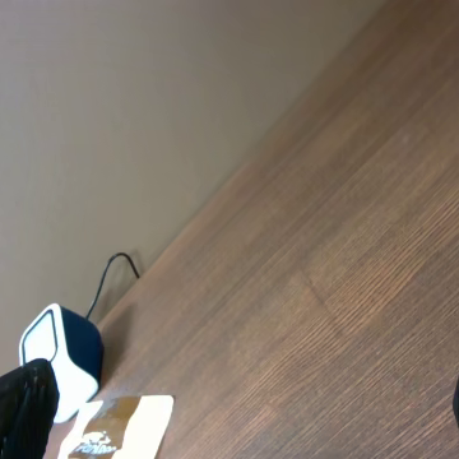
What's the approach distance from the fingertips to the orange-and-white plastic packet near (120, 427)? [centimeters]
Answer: 22.3 cm
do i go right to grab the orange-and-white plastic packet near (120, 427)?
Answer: No
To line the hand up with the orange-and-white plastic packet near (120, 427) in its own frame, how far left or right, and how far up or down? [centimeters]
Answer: Left: 13.9 cm, then down: 28.7 cm
